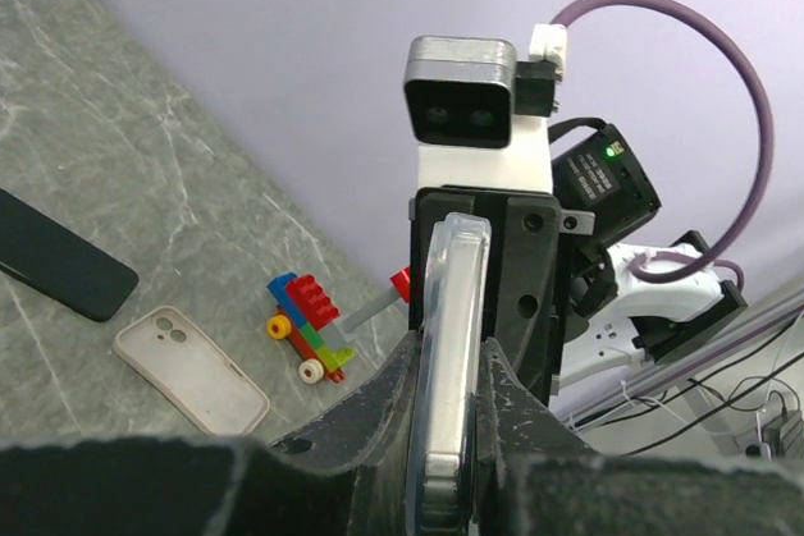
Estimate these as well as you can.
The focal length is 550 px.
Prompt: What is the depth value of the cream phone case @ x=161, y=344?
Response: Measured from the camera, the cream phone case @ x=161, y=344 is 539 mm away.

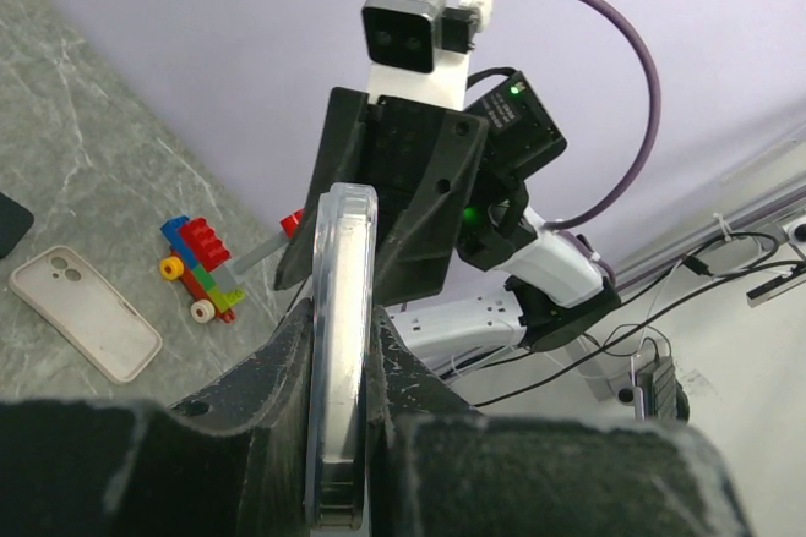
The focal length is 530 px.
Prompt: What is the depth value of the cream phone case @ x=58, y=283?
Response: Measured from the camera, the cream phone case @ x=58, y=283 is 530 mm away.

